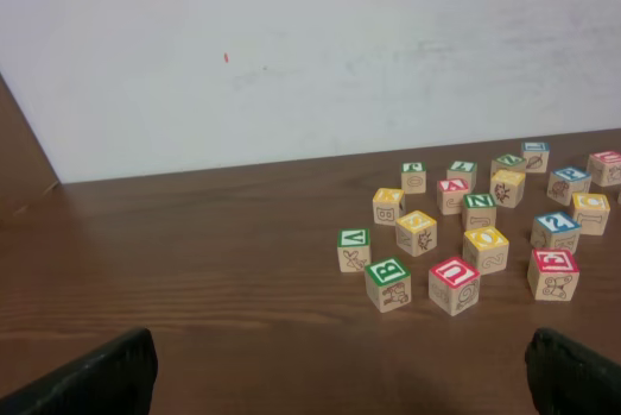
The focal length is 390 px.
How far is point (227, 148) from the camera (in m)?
0.627
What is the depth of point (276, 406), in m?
0.264
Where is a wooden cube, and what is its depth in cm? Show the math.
Pixel: (455, 277)
Edges: (430, 298), (479, 273)
Size in the image = √((479 − 430)² + (298 − 273)²) = 55 px
Physical size ≈ 4.5 cm
Distance from the camera = focal length × physical size / size in the image = 390 × 4.5 / 55 = 31.9 cm
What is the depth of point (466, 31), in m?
0.523
